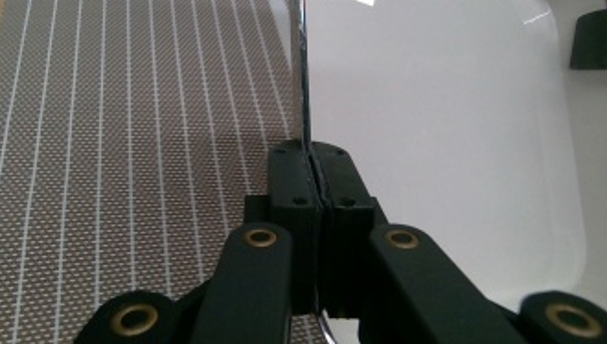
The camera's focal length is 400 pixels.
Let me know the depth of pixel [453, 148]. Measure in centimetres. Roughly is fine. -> 17
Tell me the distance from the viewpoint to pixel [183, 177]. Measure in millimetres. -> 176
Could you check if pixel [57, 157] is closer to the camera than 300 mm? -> yes
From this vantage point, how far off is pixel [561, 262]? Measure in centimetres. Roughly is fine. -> 17
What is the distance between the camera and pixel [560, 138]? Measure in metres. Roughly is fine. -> 0.19
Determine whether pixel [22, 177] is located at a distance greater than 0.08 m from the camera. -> yes
